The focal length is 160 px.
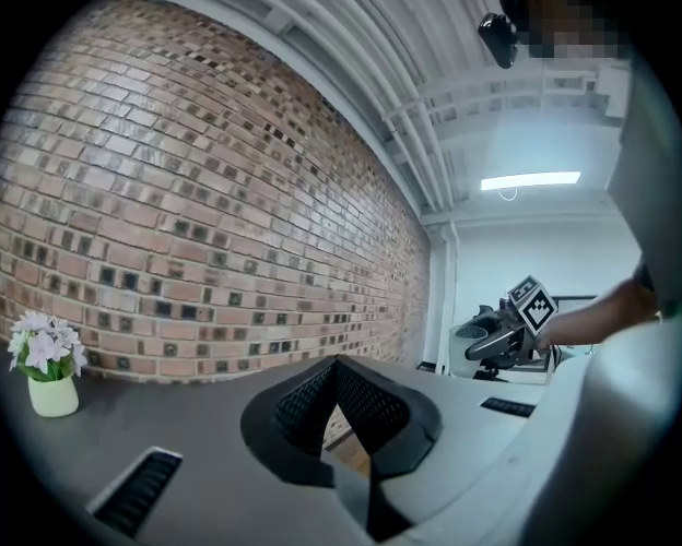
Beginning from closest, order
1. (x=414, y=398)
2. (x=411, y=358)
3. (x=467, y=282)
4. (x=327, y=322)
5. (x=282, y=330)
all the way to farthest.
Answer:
(x=414, y=398) → (x=282, y=330) → (x=327, y=322) → (x=411, y=358) → (x=467, y=282)

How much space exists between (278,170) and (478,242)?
10.119 ft

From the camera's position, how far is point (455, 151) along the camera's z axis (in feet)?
4.974

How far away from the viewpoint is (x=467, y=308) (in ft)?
7.397

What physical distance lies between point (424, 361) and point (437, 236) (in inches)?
92.67

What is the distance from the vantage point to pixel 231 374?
0.464 m

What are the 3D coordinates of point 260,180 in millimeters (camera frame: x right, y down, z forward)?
(-309, -356, 547)

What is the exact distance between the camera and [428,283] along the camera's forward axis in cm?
275.9

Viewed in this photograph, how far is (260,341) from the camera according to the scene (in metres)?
0.561

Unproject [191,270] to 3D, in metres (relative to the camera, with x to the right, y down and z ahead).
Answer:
(-0.444, -0.006, 0.392)

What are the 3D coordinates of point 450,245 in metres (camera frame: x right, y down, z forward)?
(1.860, -0.466, 2.478)

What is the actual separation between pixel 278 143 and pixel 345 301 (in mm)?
877

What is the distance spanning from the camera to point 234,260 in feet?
1.620

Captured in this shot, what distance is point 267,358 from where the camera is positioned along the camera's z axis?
22.73 inches

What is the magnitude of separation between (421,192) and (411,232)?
2.745 ft

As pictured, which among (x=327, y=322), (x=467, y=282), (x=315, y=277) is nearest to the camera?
(x=315, y=277)

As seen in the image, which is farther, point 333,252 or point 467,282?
point 467,282

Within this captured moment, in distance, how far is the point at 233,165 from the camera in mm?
459

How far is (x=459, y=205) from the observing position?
79.48 inches

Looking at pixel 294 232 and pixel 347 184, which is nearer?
pixel 294 232

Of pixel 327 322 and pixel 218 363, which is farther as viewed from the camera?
pixel 327 322

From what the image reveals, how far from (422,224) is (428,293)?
1.247 metres

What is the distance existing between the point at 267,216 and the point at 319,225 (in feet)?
0.899
